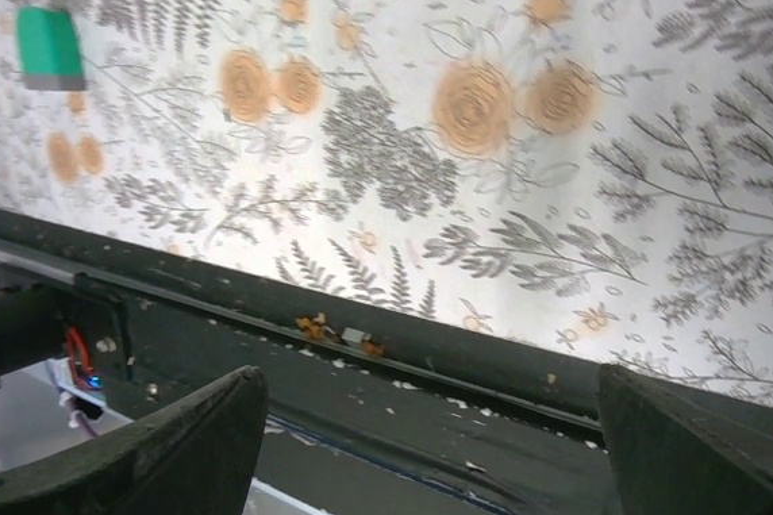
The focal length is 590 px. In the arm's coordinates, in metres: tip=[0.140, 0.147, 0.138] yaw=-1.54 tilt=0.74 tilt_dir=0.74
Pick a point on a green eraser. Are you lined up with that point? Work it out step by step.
Green eraser: at (43, 26)
Where the gripper would land, going straight down: (592, 258)
Error right in the picture ≈ -0.370 m
Error up in the picture ≈ 0.117 m
Picture right, in the arm's axes = (cos(yaw), sin(yaw)) = (cos(-1.54), sin(-1.54)) = (0.031, -1.000)
Picture up, in the arm's axes = (-sin(yaw), cos(yaw)) = (1.000, 0.031)
Move = error right · picture right + error up · picture up = -0.370 · (0.031, -1.000) + 0.117 · (1.000, 0.031) = (0.106, 0.374) m
New position = tip + move = (0.140, 0.147) + (0.106, 0.374) = (0.246, 0.521) m
Distance to move = √(0.106² + 0.374²) = 0.389 m
Lined up (within 0.02 m)? 0.389 ≥ 0.02, so no
